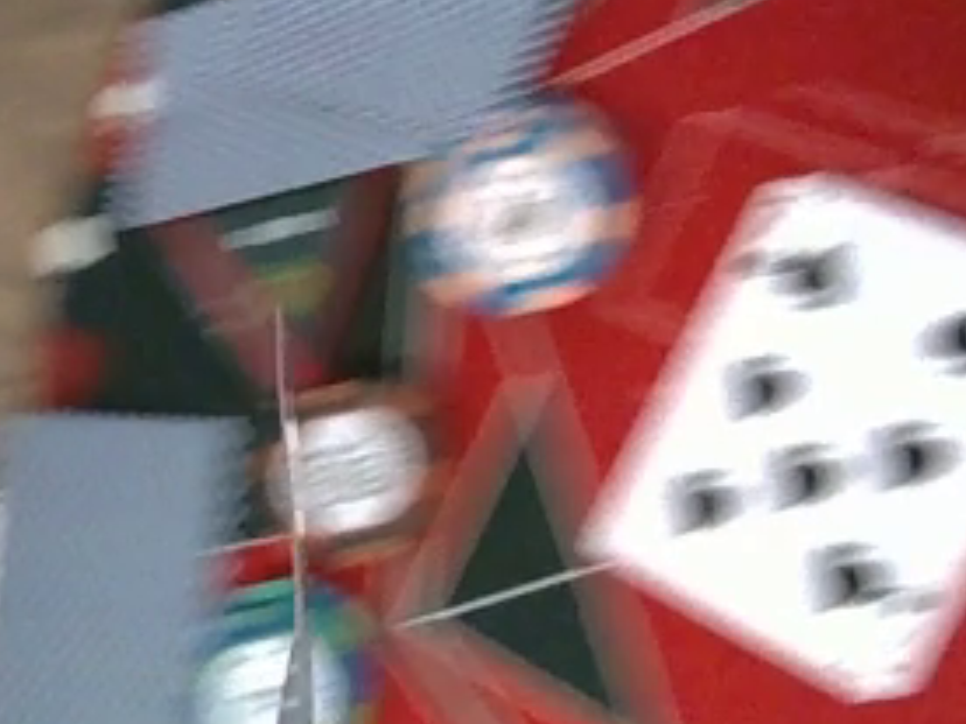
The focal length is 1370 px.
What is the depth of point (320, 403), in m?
0.303
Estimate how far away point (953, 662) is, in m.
0.246
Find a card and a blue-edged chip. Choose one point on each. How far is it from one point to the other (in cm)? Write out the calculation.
Card: pixel (880, 365), depth ≈ 26.0 cm
Blue-edged chip: pixel (523, 215), depth ≈ 28.4 cm
Gap in the image plane ≈ 7.1 cm
Depth gap = 28.4 - 26.0 = 2.4 cm
Total distance = √(gap in the image plane² + depth gap²) = √(7.1² + 2.4²) = 7.5 cm
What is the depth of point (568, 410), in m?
0.289
